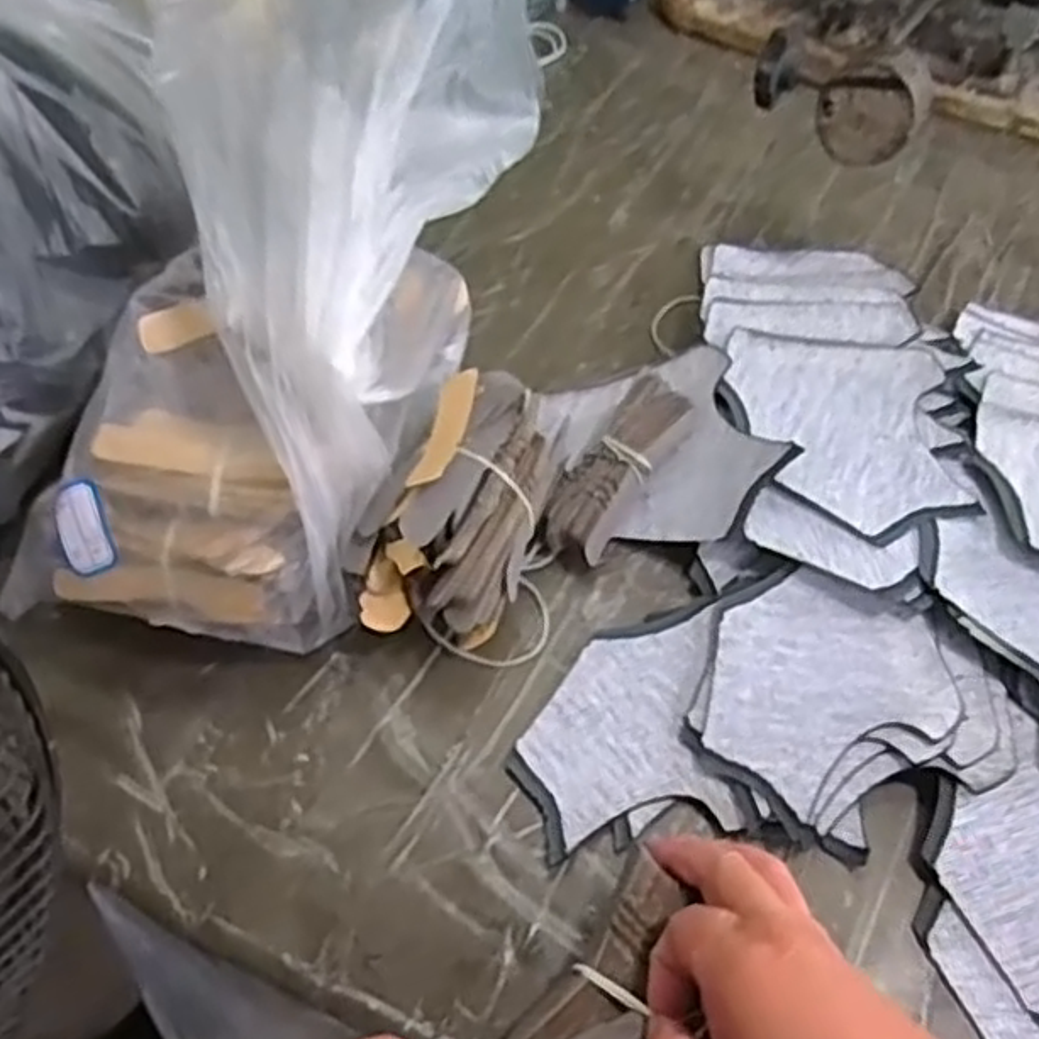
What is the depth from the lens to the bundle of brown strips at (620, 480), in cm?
49.4
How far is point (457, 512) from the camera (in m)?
0.43
